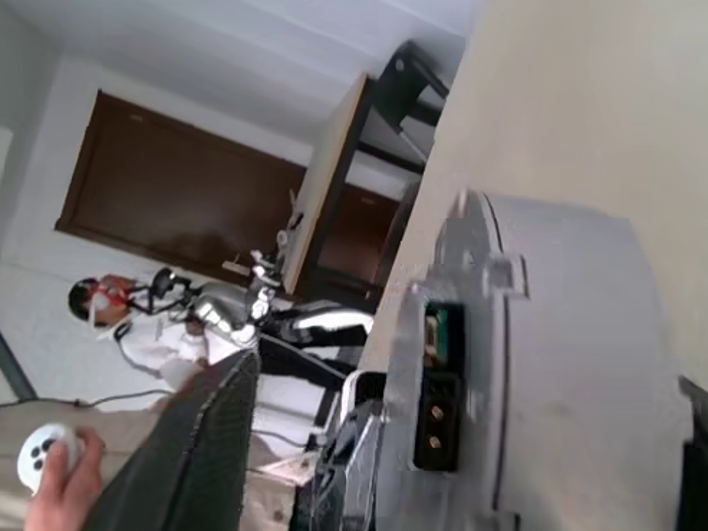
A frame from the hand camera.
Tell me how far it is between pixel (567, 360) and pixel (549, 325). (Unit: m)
0.005m
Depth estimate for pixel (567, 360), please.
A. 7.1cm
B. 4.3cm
A.
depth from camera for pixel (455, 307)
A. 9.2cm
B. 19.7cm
A.
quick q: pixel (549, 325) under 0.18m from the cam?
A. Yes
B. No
A.
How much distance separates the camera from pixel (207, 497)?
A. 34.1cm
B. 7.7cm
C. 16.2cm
B.
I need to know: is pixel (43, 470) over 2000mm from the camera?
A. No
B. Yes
A.
